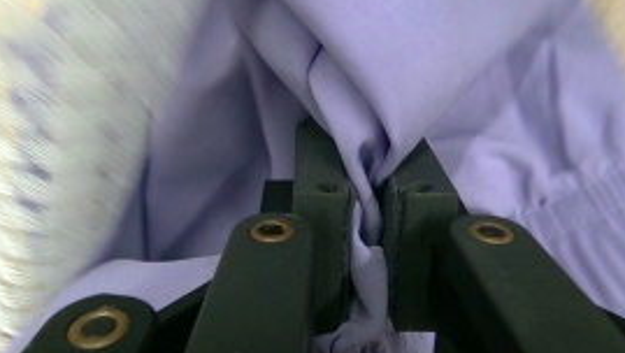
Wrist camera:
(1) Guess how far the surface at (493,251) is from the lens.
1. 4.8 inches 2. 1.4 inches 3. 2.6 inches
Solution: 3
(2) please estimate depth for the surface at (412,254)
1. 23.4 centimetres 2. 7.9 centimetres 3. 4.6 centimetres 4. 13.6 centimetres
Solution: 2
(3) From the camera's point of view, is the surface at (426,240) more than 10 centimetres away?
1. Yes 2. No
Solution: 2
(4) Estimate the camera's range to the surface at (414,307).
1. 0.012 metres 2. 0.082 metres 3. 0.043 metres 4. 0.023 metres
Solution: 2
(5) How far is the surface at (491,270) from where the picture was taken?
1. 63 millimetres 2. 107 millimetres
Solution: 1
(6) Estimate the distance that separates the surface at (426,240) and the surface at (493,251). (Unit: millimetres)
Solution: 13 millimetres
